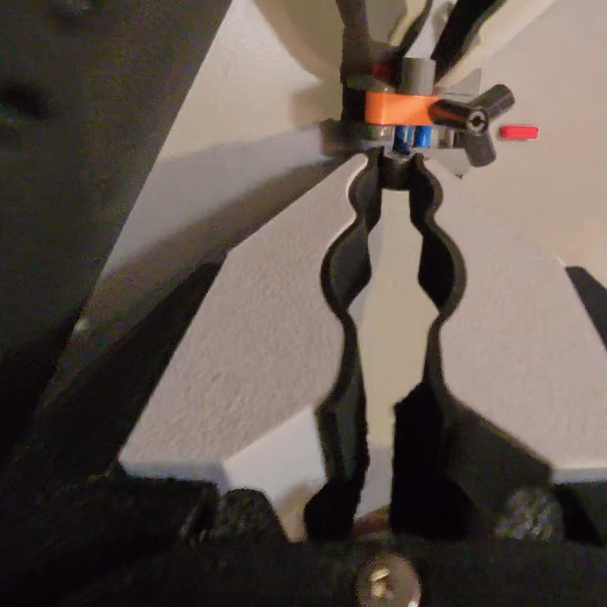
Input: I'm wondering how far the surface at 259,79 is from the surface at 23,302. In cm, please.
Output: 6.9
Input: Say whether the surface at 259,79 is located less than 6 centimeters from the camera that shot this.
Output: No.
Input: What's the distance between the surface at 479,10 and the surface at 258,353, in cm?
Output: 9.0
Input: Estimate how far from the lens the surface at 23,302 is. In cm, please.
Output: 10.8
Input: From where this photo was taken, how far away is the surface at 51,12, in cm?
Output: 9.3
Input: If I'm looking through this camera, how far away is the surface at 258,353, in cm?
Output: 8.2
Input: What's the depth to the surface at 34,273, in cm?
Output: 10.7
